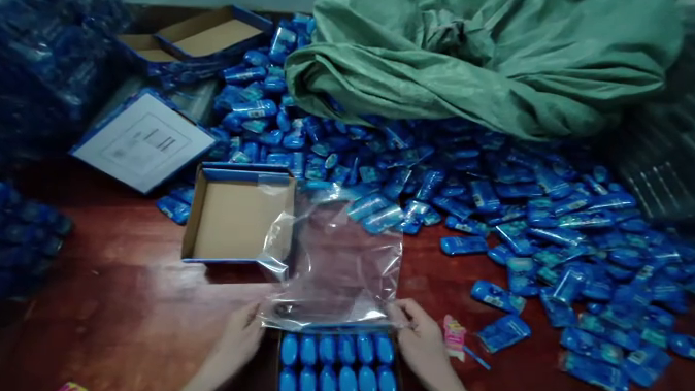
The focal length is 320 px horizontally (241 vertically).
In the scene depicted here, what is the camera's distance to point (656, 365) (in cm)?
40.9

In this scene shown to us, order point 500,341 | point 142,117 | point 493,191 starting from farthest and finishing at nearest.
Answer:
point 493,191 → point 142,117 → point 500,341

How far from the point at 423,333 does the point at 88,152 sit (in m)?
0.552

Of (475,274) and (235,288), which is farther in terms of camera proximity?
(475,274)

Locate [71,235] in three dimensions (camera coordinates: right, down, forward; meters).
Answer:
(-0.418, 0.082, 0.469)

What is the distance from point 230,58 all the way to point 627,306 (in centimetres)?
76.9

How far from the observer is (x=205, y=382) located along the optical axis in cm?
28.1

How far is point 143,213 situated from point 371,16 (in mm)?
503

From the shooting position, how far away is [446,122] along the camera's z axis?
0.559 metres

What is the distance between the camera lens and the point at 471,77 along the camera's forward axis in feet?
1.244

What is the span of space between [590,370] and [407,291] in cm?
24.4

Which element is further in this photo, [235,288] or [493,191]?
[493,191]

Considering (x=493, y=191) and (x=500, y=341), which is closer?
(x=500, y=341)

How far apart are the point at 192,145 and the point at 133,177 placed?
0.387ft

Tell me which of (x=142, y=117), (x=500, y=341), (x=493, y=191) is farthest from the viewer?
(x=493, y=191)

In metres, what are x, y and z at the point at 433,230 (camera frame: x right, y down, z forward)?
(0.140, 0.078, 0.536)

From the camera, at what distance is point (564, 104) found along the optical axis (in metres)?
0.447

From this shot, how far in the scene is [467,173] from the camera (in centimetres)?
55.2

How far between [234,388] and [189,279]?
0.191m

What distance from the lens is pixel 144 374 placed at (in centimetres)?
35.3

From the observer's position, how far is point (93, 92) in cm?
50.2

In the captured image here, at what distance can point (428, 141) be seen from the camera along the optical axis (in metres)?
0.577

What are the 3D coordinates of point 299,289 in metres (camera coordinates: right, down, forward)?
(-0.065, 0.170, 0.428)
